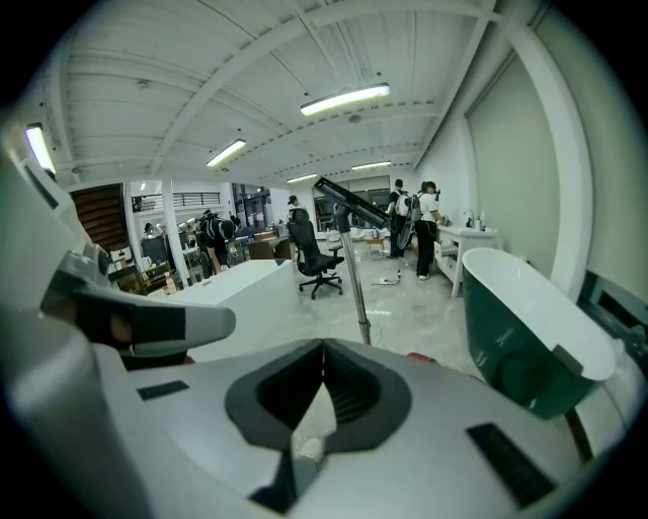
**Estimate the depth separation of the point at (241, 151) relative to the point at (437, 290). I need it in m. Return JSON.**
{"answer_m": 1.15}

**Estimate the depth separation of the point at (355, 139) relative to the point at (287, 330). I need it in m. Return JSON.**
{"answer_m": 1.78}

**Estimate the depth separation of the point at (369, 164) relative to the point at (291, 313). I need it in m. Return JSON.**
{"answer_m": 2.54}

**How far does the camera sit from the point at (422, 227) in m? Return JSON.**
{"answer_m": 2.18}

**So how far is the point at (287, 330) from the point at (291, 313) in m? Return JSON.**
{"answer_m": 0.29}

